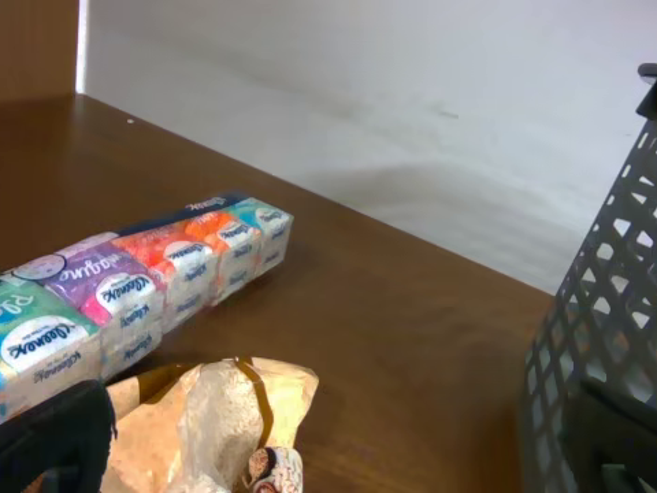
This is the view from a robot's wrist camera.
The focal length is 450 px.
### How far do the arm's fingertips sit from the multicolour tissue pack at (52, 327)? In centimeters, please.
20.1

